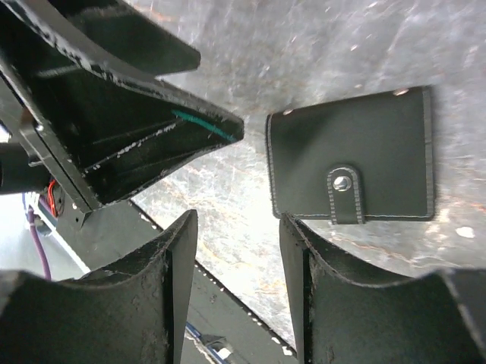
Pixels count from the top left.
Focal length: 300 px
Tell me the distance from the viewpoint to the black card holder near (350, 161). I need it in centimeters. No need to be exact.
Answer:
19 centimeters.
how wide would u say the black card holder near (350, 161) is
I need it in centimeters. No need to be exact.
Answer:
10 centimeters.
